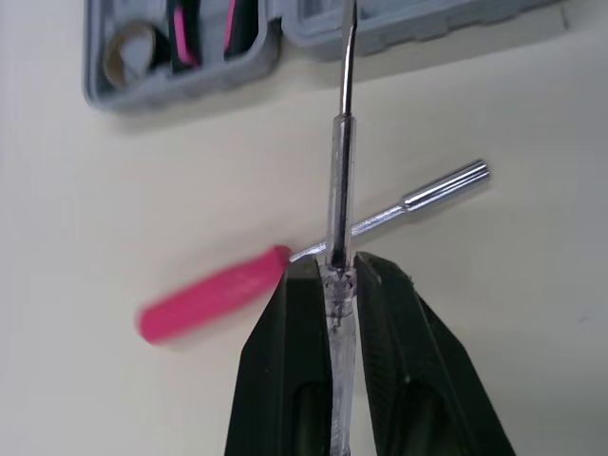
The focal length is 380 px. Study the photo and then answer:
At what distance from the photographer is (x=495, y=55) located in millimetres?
147

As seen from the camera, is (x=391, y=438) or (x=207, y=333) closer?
(x=391, y=438)

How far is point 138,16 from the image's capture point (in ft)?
0.673

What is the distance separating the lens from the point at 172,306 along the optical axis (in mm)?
183

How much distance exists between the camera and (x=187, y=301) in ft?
0.592

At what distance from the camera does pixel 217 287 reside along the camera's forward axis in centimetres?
17.5

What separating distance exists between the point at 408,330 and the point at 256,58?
15.0 cm

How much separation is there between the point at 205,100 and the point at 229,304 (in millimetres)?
108

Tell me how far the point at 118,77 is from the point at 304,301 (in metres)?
0.200

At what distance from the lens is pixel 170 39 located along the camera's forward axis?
0.193m

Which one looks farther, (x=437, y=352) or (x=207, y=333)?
(x=207, y=333)

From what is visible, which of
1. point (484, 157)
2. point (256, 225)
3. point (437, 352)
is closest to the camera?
point (437, 352)

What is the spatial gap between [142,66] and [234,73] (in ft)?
0.191

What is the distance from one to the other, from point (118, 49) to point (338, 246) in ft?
0.609

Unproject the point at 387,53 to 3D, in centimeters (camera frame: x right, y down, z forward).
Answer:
(3.6, -7.7, 16.1)

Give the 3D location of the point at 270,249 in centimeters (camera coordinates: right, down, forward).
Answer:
(-1.5, 0.9, 16.6)

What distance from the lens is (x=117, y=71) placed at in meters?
0.209

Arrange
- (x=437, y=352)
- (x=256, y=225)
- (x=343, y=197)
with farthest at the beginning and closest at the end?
(x=256, y=225) > (x=343, y=197) > (x=437, y=352)

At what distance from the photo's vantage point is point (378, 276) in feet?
0.261

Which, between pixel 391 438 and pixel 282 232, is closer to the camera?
pixel 391 438

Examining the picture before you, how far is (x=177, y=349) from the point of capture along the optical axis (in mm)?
196

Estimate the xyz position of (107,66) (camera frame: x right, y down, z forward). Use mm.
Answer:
(-110, -91, 206)

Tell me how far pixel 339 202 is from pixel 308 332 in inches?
1.75
